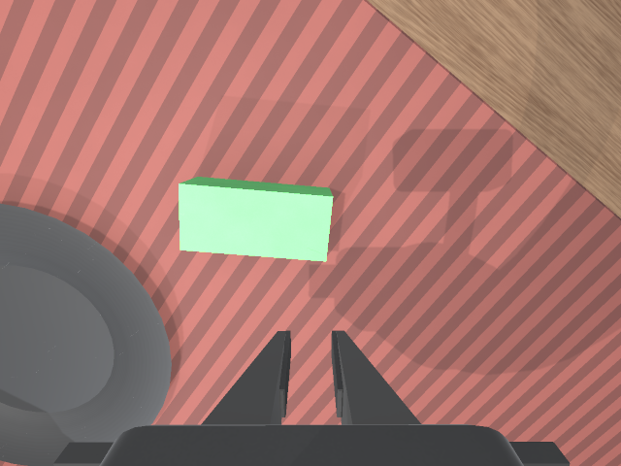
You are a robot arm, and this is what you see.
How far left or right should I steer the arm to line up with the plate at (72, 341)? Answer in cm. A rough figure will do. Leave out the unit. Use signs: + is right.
-21
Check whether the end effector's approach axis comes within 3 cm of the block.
No
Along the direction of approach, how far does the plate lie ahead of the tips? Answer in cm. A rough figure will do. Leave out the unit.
13
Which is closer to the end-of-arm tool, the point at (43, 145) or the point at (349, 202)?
point at (349, 202)
